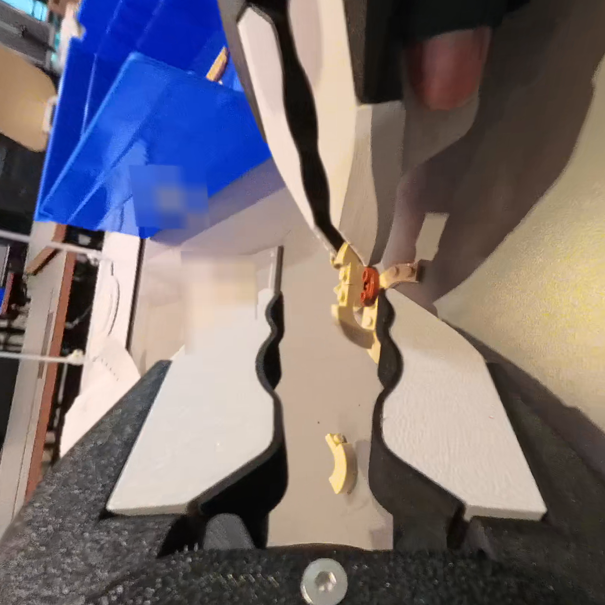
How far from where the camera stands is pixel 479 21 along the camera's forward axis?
103mm

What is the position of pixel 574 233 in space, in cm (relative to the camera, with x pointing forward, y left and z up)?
(12.2, -9.3, 2.3)

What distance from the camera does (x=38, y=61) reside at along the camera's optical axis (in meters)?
2.480

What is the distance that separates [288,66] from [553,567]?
0.145m

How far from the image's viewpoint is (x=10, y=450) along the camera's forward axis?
177.3 cm

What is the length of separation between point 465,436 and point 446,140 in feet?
0.335

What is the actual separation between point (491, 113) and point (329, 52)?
3.43 inches

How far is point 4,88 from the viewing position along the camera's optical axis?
163.2 centimetres

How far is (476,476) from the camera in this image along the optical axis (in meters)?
0.062

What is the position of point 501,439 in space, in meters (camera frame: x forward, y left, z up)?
(0.069, -0.039, -0.027)

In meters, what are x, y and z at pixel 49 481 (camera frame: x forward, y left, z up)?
(0.067, 0.043, -0.031)

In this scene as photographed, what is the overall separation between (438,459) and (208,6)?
44.9cm

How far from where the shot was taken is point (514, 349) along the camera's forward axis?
12.9cm

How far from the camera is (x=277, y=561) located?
0.050m

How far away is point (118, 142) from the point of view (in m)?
0.262

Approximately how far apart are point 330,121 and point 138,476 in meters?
0.105

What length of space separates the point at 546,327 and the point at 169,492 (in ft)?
0.405

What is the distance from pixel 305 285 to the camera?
0.739 feet
